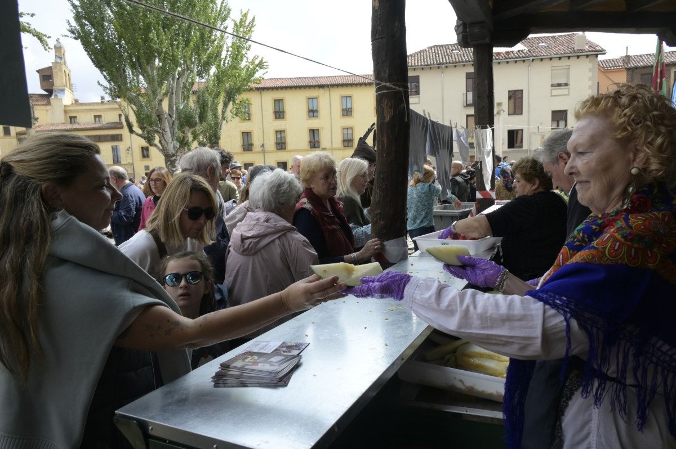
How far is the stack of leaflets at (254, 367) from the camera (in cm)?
177.0
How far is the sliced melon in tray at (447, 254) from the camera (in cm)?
239.8
